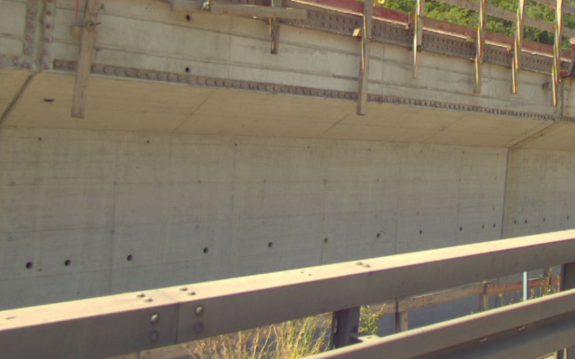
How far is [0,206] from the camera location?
741 centimetres

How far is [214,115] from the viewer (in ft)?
28.1

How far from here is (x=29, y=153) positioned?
7.57m

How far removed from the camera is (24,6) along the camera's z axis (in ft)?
20.9

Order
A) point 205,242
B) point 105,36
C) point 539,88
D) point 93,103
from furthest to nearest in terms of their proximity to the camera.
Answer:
point 539,88 → point 205,242 → point 93,103 → point 105,36

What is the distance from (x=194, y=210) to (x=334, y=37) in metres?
2.91

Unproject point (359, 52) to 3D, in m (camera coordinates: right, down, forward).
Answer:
(1.00, -1.70, 9.27)

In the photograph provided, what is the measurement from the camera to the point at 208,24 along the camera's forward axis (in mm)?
7691

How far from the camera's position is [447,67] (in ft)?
34.7

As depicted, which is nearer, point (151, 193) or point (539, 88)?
point (151, 193)

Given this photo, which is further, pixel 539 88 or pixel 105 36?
pixel 539 88

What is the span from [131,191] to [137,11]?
227cm

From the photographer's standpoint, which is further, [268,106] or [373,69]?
[373,69]

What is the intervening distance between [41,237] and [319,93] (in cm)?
379

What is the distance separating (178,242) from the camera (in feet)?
29.1

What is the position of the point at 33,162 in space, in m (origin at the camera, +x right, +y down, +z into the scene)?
(-2.82, -0.18, 7.61)

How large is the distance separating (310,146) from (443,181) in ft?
10.9

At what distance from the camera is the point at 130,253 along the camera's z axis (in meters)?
8.53

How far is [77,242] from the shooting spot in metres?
7.98

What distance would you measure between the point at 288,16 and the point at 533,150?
26.2 feet

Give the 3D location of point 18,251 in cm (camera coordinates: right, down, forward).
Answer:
(-295, 76, 758)

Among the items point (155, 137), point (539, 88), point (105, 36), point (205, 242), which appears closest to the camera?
point (105, 36)

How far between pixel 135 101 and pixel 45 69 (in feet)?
4.17
